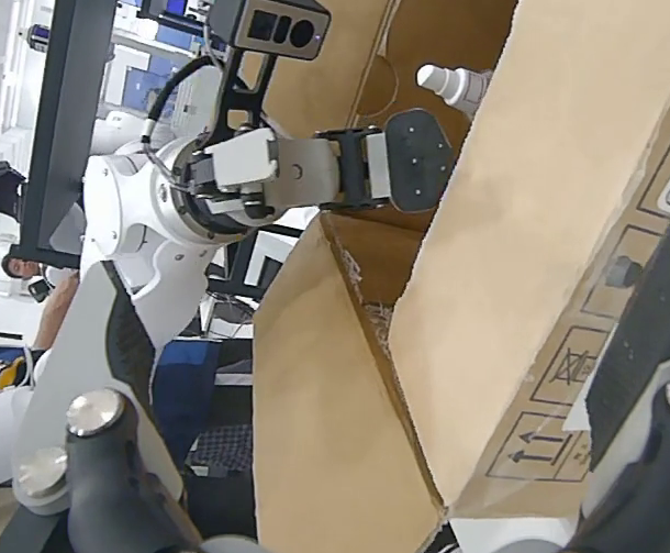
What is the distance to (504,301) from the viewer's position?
19.0 centimetres

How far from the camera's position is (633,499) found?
2.49 inches

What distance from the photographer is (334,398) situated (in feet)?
1.01

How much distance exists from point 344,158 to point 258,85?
77mm

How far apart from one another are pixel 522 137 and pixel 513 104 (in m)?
0.02

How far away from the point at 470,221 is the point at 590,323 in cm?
6.9

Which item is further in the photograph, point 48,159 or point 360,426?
point 48,159

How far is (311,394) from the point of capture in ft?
1.10

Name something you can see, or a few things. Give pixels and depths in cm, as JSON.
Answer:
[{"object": "white bottle", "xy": [448, 79], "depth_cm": 33.1}]

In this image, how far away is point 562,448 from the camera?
19.8cm

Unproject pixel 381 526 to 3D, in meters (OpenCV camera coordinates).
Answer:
(0.020, 0.105, 0.236)

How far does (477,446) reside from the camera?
194mm

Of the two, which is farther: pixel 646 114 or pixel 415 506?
pixel 415 506

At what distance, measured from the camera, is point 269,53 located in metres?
0.32

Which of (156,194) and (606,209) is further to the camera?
(156,194)

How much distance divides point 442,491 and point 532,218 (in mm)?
110

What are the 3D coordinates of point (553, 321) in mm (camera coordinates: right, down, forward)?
(69, 16, 165)

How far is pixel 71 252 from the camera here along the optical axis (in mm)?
908
